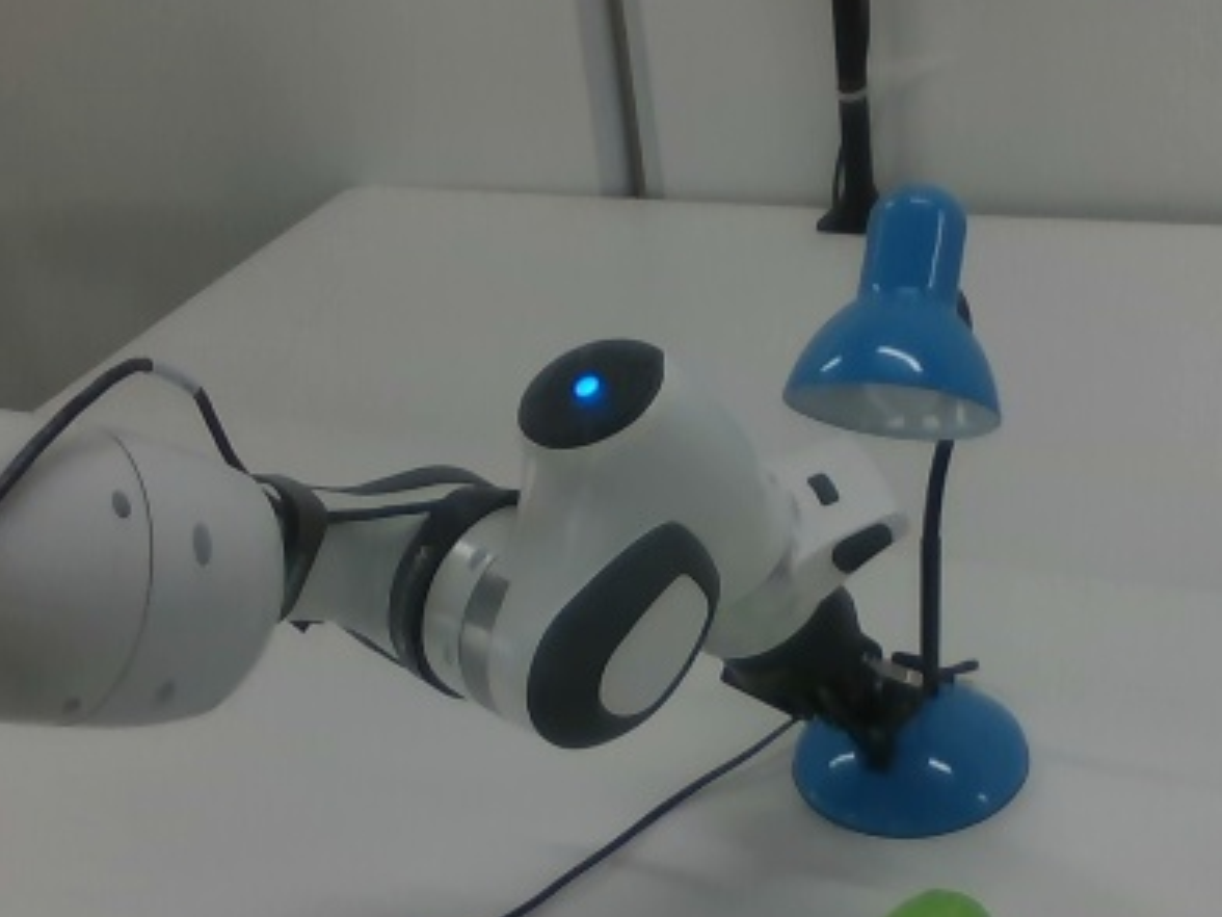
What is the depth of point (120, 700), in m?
0.654
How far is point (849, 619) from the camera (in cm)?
97.6
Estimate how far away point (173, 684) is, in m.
0.662
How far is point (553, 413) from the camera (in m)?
0.825
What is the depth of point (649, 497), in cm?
82.8
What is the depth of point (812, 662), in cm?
96.4
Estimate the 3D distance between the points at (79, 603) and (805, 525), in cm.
39.5
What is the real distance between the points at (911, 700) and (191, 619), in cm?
45.5
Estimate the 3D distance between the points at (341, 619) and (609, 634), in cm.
14.2
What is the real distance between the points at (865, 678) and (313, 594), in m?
0.304
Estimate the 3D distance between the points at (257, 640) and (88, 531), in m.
0.080
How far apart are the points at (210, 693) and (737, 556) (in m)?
0.291
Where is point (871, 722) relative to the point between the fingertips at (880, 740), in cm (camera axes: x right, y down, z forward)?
-1.1, -1.4, -4.4
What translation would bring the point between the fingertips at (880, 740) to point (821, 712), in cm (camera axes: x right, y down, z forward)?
-4.0, -1.9, -5.3
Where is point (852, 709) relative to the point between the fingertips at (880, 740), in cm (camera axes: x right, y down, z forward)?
-2.4, -2.2, -6.9
